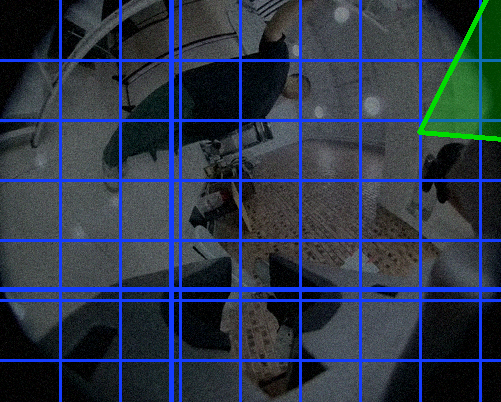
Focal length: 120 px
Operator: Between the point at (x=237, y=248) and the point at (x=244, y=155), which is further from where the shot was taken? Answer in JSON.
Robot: {"result": "point at (x=244, y=155)"}
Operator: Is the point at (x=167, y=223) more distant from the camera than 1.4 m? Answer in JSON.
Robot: {"result": false}
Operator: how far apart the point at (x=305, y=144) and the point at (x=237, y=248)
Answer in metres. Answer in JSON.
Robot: {"result_m": 5.75}
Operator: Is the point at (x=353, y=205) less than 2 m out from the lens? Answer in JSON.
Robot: {"result": true}
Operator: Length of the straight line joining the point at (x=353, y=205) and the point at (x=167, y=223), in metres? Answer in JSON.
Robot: {"result_m": 2.28}
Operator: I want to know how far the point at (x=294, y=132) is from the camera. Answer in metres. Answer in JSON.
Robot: {"result_m": 5.52}
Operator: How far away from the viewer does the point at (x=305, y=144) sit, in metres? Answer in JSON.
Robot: {"result_m": 5.25}
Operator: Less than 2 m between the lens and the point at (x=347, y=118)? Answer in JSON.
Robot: {"result": false}
